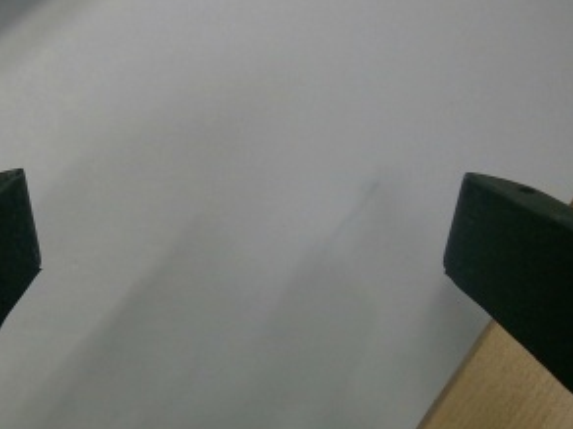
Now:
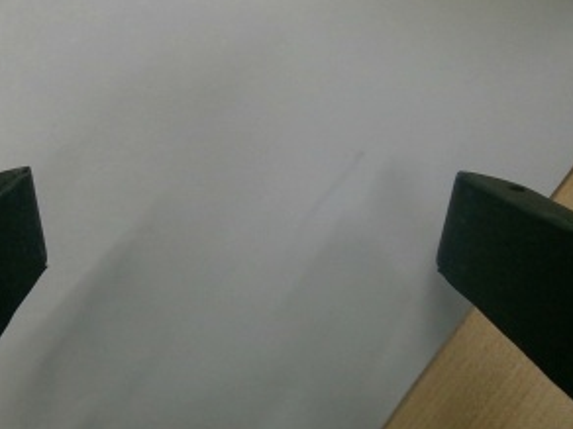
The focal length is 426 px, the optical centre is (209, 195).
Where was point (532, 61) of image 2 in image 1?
[533, 99]
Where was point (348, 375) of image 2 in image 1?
[371, 395]
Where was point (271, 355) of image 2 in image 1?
[297, 375]
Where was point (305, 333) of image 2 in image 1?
[328, 355]
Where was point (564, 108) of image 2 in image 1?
[566, 142]
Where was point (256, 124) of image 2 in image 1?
[276, 159]
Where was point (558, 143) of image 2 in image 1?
[562, 175]
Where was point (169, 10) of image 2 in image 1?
[194, 57]
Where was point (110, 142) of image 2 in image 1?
[142, 175]
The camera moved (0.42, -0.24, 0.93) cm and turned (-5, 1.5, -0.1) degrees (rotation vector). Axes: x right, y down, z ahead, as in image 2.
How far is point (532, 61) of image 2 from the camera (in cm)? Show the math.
Match in image 1: (533, 99)
Lens distortion: small
Corrected for the turn = (533, 99) rotated by (5, -1.5, 0.1) degrees = (523, 62)
Disparity in x = 523 − 532 = -9 px, too small to triangulate
Depth by eye ≈ 12.8 cm
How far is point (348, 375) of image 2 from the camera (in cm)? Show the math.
Match in image 1: (371, 395)
Lens distortion: small
Corrected for the turn = (371, 395) rotated by (5, -1.5, 0.1) degrees = (353, 350)
Disparity in y = 350 − 375 = -25 px
Pixels from centre = 350 − 195 = 155 px
Depth = (focal length × move down − pixels from centre × move ahead) ÷ disparity = (426 × (-0.24) − 155 × 0.93) ÷ (-25) = (-102.24 − 144.15) ÷ (-25) = -246.39 ÷ (-25) = 9.9 cm
